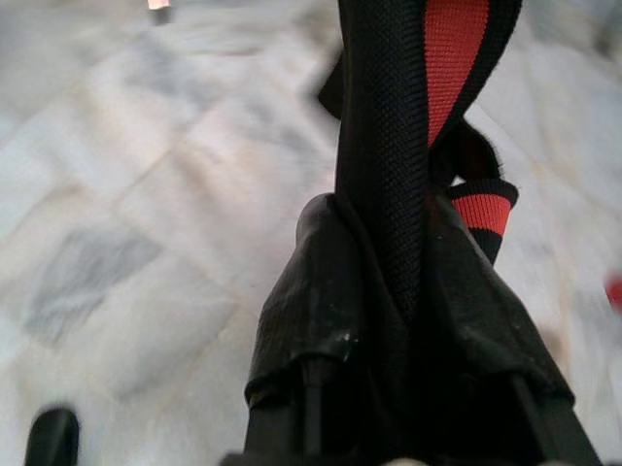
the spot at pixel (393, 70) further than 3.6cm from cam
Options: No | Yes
Yes
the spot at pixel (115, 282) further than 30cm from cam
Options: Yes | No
Yes
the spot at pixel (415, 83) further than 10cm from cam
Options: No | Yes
No
